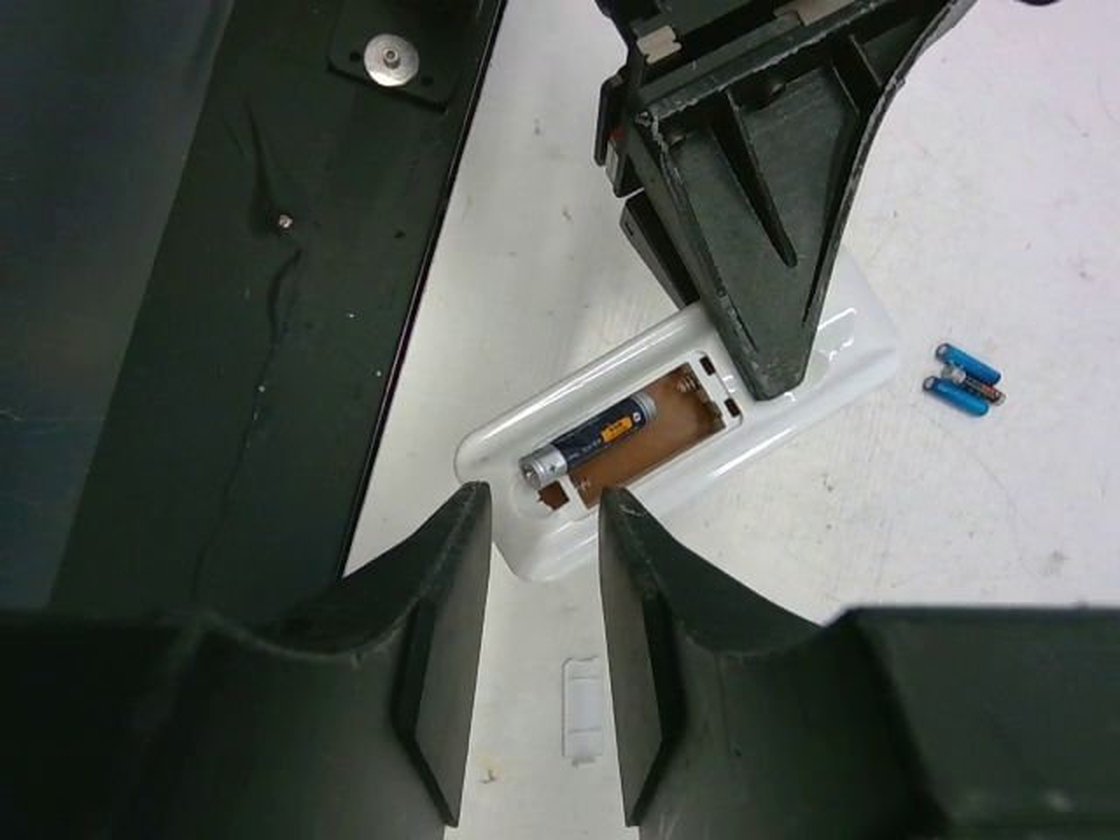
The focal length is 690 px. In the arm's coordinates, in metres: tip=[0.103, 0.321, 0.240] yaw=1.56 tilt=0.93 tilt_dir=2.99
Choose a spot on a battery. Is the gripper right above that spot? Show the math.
Battery: pixel (627, 415)
Where the gripper would land: (517, 493)
Offset right in the image ≈ 0.029 m
Offset up in the image ≈ 0.021 m
Image right, in the arm's axes = (cos(yaw), sin(yaw)) = (cos(1.56), sin(1.56)) = (0.011, 1.000)
Image up, in the arm's axes = (-sin(yaw), cos(yaw)) = (-1.000, 0.011)
Move = offset right × image right + offset up × image up = 0.029 × (0.011, 1.000) + 0.021 × (-1.000, 0.011) = (-0.021, 0.029) m
New position = tip + move = (0.103, 0.321) + (-0.021, 0.029) = (0.082, 0.350) m
Distance to move = √((-0.021)² + 0.029²) = 0.036 m
Lined up (within 0.02 m)? 0.036 ≥ 0.02, so no
